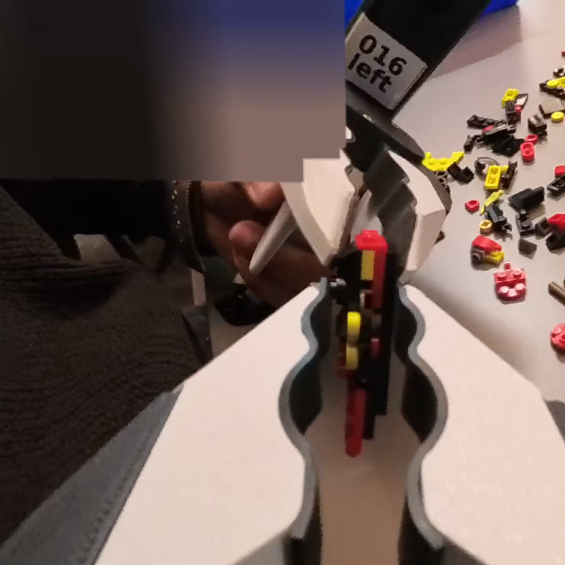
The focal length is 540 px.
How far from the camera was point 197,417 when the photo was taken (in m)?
0.091

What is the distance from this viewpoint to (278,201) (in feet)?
0.761

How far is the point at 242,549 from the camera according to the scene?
0.067 meters

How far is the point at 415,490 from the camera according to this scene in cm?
7.2

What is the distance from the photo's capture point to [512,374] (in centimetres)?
9.1

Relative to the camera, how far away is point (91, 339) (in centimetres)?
29.9

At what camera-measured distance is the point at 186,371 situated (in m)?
0.270

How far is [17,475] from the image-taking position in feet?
0.736
